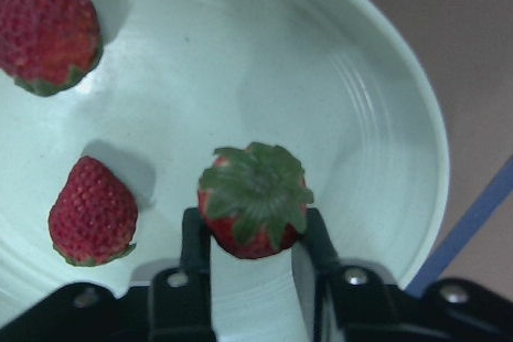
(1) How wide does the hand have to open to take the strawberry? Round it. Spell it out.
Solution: three centimetres
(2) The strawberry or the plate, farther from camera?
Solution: the plate
